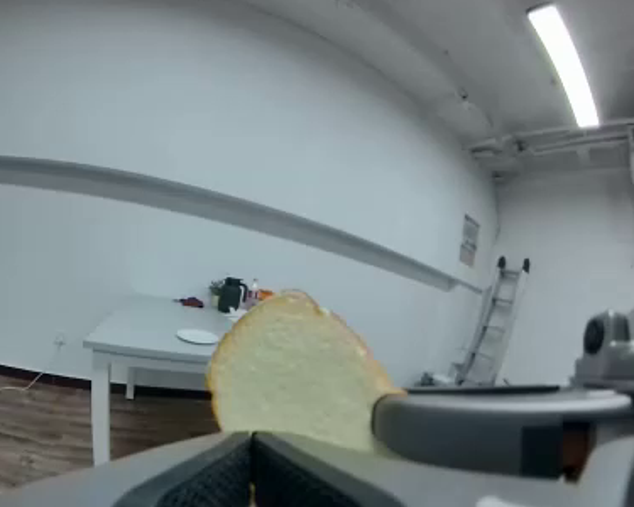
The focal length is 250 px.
1. Is the distance from the camera to the surface at column 112, row 234 greater than the distance to the surface at column 340, row 278?
(A) Yes
(B) No
(B) No
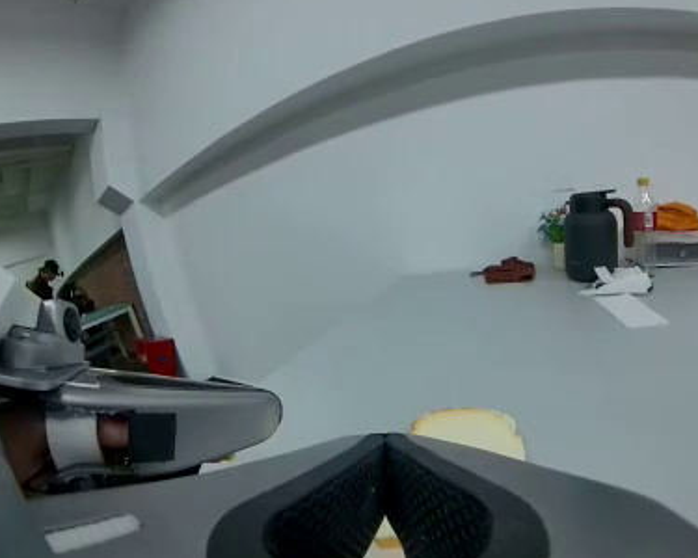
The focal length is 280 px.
2. Is the distance from the camera to the surface at column 296, row 207 greater than the distance to the surface at column 345, row 389?
(A) Yes
(B) No
(A) Yes
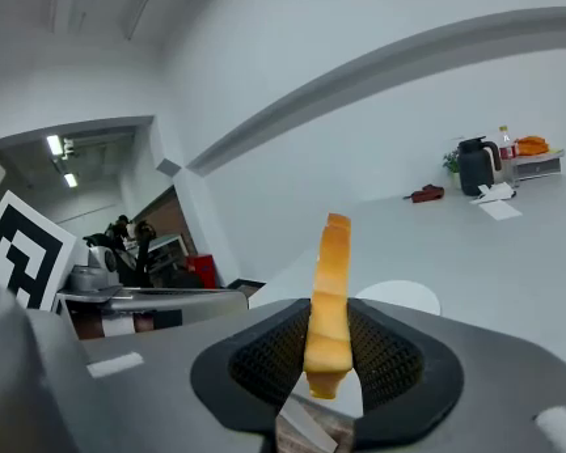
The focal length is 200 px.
3. Is the distance from the camera to the surface at column 236, row 140 greater than the distance to the surface at column 440, row 109?
(A) No
(B) Yes
(B) Yes
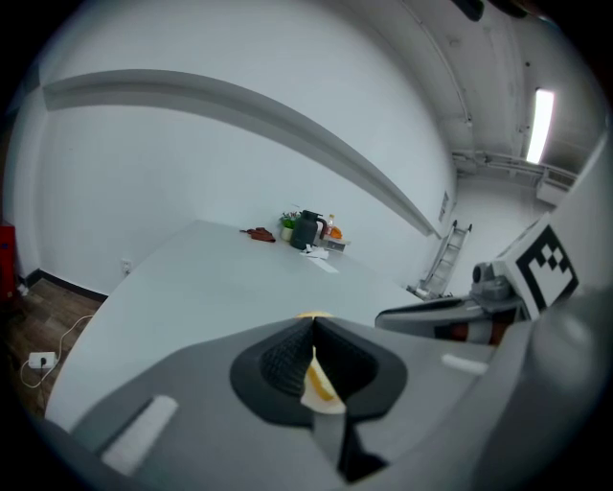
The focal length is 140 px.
4. Is the distance from the camera to the surface at column 337, row 285 greater than the distance to the surface at column 261, row 174?
(A) Yes
(B) No
(B) No
